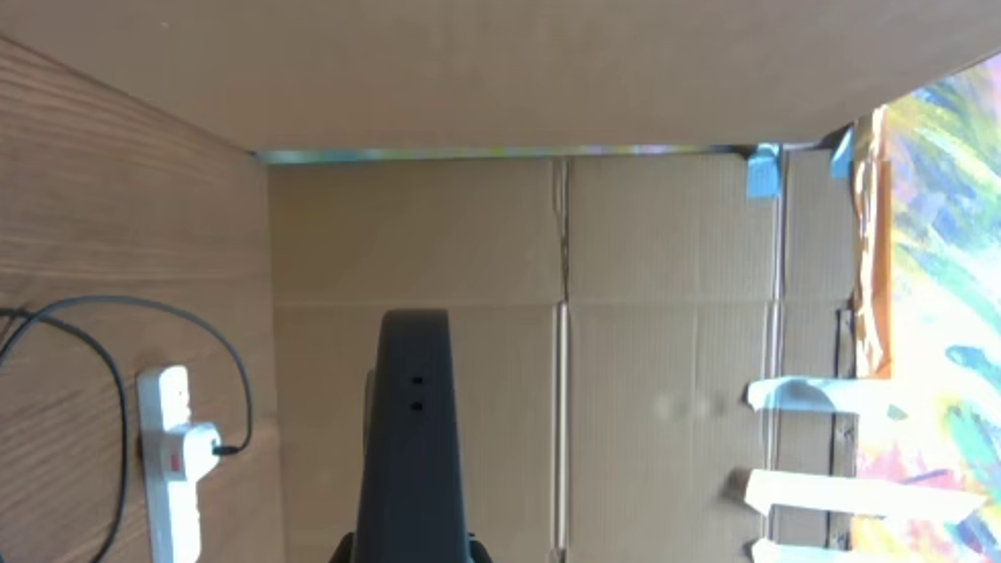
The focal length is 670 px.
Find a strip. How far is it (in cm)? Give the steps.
Location: (777, 488)
Edge pixels: (747, 490), (972, 510)
Size in pixels = sqrt((972 - 747)^2 + (510 - 490)^2) = 226 px
Real size: about 31.8 cm
Distance = focal length * real size / size in pixels = 670 * 31.8 / 226 = 94.3 cm
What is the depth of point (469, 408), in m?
0.997
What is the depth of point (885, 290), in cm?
93.5
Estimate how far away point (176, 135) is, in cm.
70.0
